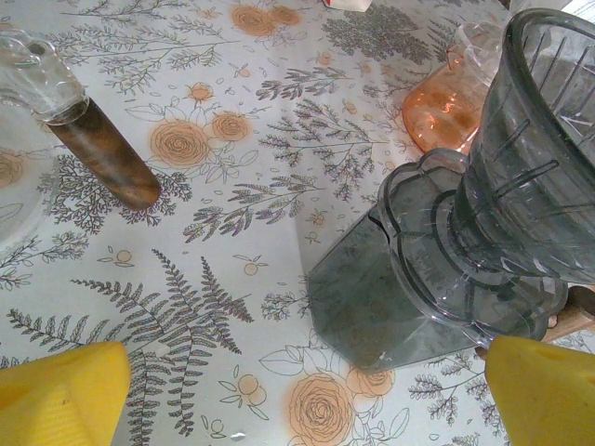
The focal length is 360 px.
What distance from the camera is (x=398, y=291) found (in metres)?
0.149

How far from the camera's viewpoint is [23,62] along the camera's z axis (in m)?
0.120

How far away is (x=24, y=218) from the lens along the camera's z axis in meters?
0.195

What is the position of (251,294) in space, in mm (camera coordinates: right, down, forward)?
(-30, 43, 220)

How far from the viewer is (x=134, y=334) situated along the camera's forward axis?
18.8cm

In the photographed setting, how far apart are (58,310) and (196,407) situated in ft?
0.281

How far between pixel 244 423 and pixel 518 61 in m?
0.192

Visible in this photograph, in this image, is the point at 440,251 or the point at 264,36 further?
the point at 264,36

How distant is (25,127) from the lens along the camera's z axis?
8.74 inches

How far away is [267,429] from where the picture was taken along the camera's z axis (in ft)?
0.615

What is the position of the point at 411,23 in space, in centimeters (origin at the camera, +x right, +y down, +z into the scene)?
(14.0, -25.3, 45.4)

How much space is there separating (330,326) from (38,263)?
16.1 centimetres

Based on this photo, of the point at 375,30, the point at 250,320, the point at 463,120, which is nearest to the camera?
the point at 250,320

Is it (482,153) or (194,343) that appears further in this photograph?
(194,343)

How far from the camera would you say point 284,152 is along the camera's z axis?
28.2cm

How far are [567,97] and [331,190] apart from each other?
164 mm

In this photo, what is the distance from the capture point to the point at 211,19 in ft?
1.084

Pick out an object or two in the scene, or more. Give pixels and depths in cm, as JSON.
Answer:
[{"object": "dripper", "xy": [548, 158], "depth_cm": 8.4}]
